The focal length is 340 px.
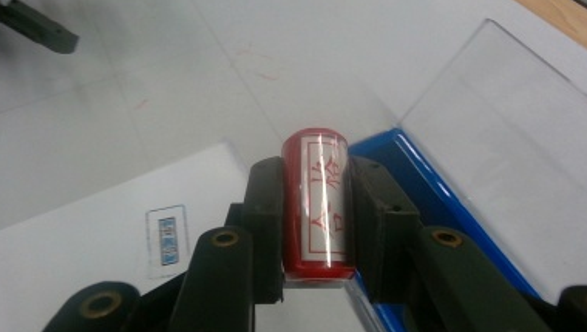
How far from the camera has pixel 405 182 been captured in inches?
8.52

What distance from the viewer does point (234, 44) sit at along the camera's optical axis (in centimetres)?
29.8

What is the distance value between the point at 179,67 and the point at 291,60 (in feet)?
0.309

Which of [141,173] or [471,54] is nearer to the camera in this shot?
[471,54]

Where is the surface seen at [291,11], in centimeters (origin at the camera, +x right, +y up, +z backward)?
(-0.2, 15.0, -32.6)

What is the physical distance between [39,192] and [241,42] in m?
0.195

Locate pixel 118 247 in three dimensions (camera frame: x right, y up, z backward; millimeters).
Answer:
(-104, -49, -196)

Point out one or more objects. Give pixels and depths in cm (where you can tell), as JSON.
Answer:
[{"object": "small red cylinder", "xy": [317, 206], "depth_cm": 9.0}, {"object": "transparent panel", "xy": [515, 127]}]

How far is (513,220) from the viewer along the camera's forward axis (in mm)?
221

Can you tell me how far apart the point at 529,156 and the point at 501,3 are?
19.5 centimetres

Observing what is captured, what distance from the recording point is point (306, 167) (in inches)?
3.73

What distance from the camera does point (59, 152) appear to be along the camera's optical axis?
0.232 metres

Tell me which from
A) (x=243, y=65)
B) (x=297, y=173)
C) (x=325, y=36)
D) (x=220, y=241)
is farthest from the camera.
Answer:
(x=325, y=36)

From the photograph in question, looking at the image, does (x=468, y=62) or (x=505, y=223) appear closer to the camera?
(x=468, y=62)

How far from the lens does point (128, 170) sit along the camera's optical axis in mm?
227

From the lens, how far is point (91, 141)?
0.238 metres

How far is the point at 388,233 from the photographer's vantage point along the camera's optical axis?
73 mm
